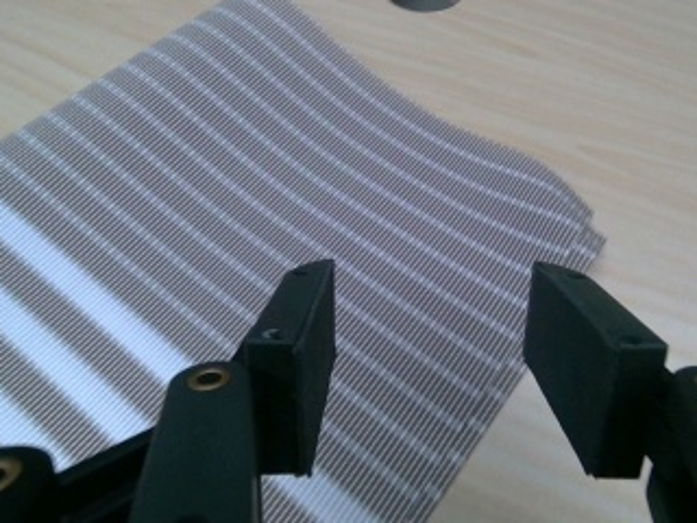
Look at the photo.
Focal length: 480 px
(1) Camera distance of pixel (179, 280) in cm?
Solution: about 19.2 centimeters
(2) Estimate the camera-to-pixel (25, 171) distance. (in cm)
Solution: about 22.4 centimeters
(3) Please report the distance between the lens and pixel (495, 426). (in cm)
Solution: about 15.6 centimeters
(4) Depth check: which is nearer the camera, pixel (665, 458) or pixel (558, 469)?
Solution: pixel (665, 458)
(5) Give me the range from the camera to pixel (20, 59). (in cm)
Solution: about 26.7 centimeters
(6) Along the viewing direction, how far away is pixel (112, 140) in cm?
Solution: about 23.2 centimeters
